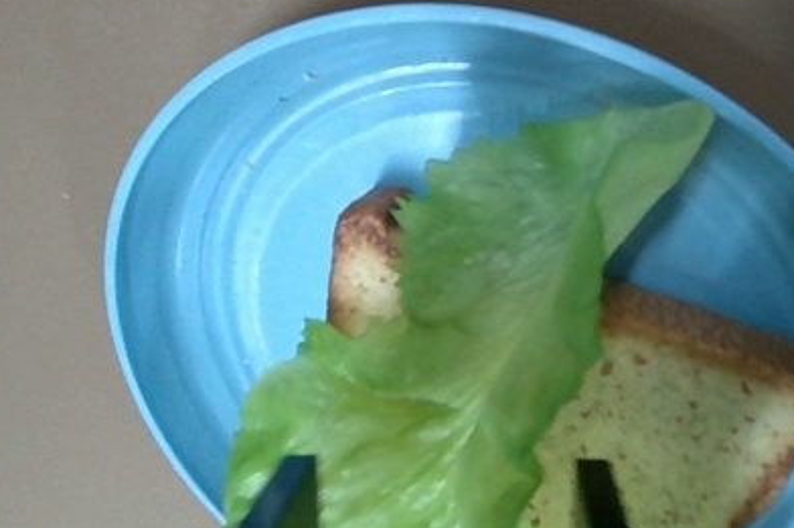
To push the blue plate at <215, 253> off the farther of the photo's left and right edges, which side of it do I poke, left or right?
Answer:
left
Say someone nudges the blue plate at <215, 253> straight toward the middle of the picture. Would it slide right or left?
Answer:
right
